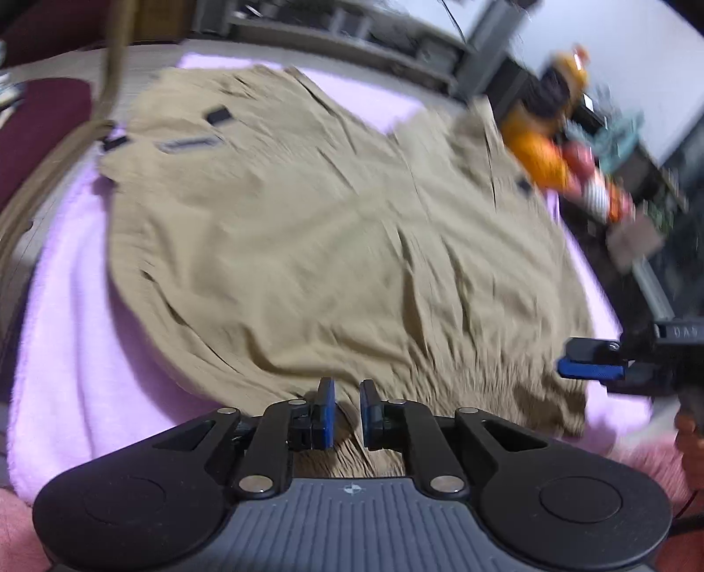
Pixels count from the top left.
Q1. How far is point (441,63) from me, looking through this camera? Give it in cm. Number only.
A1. 178.5

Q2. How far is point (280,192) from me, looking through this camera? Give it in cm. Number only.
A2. 25.1

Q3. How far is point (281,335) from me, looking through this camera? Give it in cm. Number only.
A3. 18.7

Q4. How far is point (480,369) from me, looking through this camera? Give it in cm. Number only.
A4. 23.2

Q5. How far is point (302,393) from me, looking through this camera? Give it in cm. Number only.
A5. 17.5

